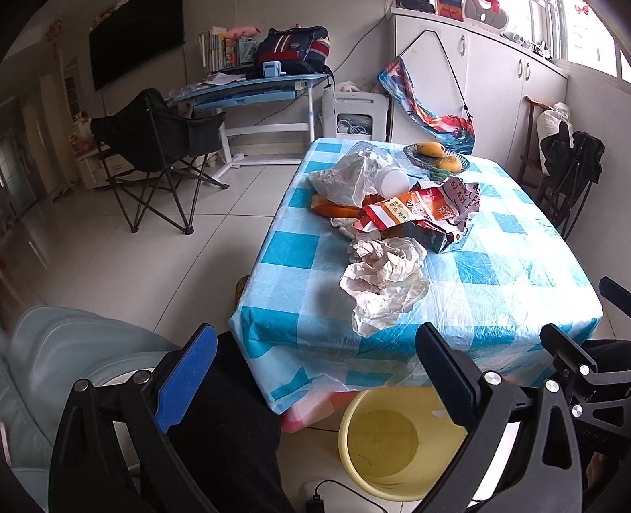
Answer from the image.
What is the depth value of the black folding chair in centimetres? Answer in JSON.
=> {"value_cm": 76.4}
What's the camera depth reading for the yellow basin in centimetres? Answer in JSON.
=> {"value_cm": 40.8}
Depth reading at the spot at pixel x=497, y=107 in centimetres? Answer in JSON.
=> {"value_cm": 90.9}
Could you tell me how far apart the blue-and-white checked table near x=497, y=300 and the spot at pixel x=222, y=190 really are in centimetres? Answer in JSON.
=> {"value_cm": 135.1}
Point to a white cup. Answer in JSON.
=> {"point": [393, 182]}
